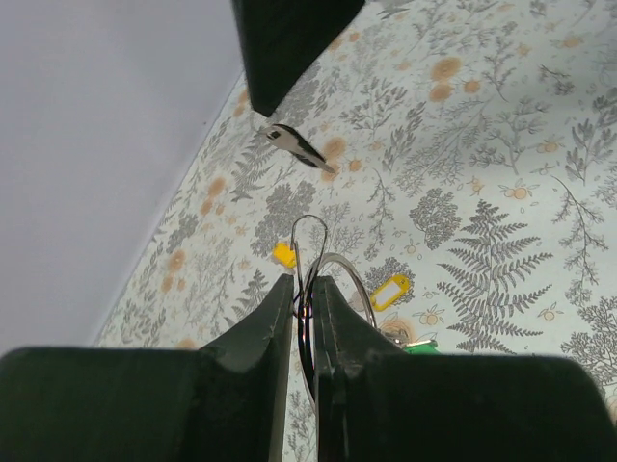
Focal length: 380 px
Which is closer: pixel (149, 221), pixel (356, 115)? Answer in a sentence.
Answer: That would be pixel (356, 115).
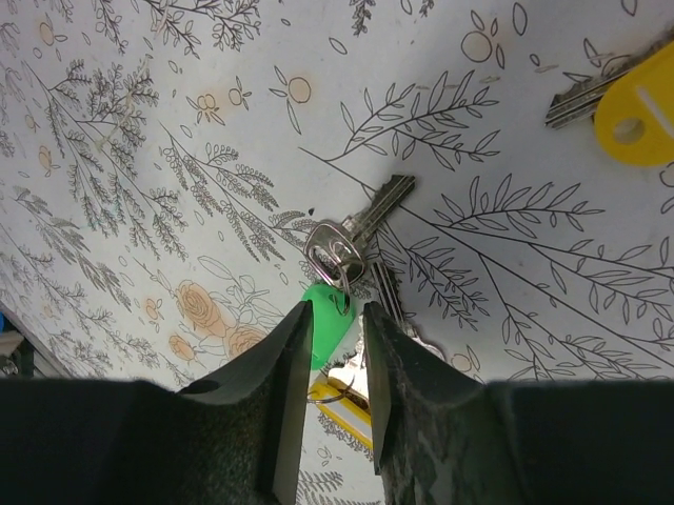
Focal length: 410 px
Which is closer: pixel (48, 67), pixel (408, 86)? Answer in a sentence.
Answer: That would be pixel (408, 86).
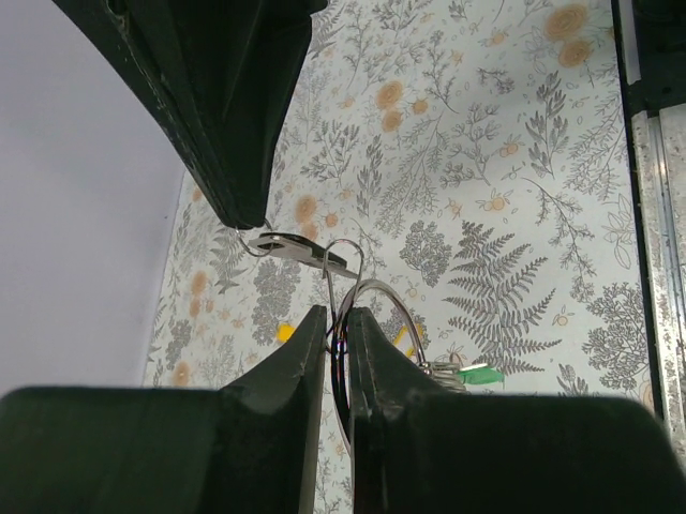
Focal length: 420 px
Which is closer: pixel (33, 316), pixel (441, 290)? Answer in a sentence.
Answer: That would be pixel (441, 290).
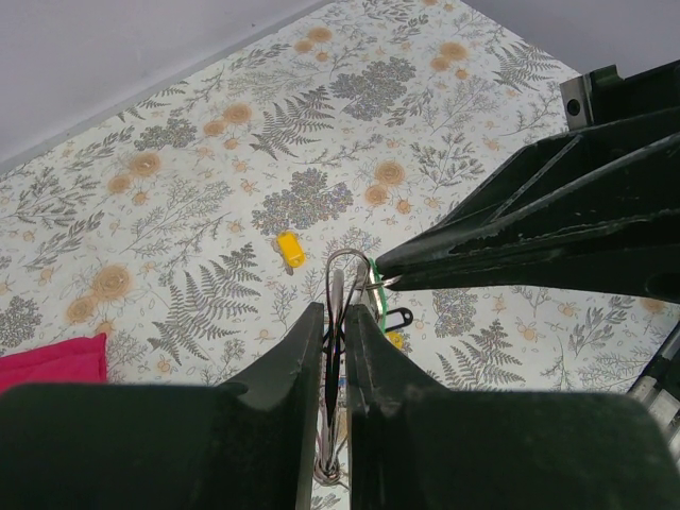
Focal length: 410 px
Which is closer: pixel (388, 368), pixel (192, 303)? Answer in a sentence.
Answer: That would be pixel (388, 368).
